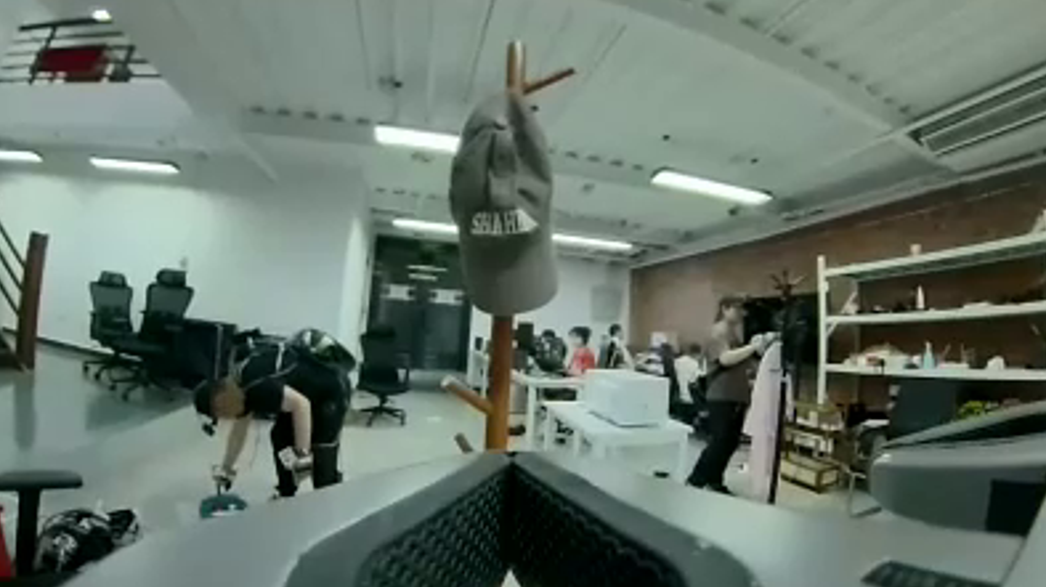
[request] distance from camera to the cap?
[reply] 442 millimeters
[request] how long the cap is?
[reply] 262 millimeters
[request] is the cap thinner than 45 millimeters across
(yes/no)
[reply] no
